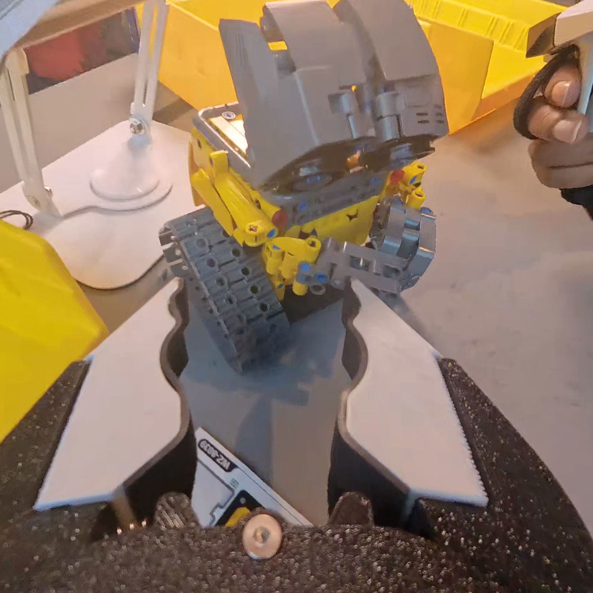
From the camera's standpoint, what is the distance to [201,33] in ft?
1.149

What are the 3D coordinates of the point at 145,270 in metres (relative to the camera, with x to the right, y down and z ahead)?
(-0.121, -0.020, 0.269)

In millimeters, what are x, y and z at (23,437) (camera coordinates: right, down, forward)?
(-56, 29, 65)

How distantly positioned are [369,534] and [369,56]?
15.1cm

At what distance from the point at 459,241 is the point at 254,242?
0.246 metres

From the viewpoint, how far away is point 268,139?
0.431 feet

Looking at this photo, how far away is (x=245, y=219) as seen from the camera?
16.7 centimetres

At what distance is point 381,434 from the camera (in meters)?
0.072

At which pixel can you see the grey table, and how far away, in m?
(530, 351), 0.269 m

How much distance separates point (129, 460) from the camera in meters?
0.063

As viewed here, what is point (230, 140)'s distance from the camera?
0.185m

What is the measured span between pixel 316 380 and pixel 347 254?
0.102 metres

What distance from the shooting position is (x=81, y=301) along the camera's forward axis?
6.45 inches

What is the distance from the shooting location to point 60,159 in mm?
342
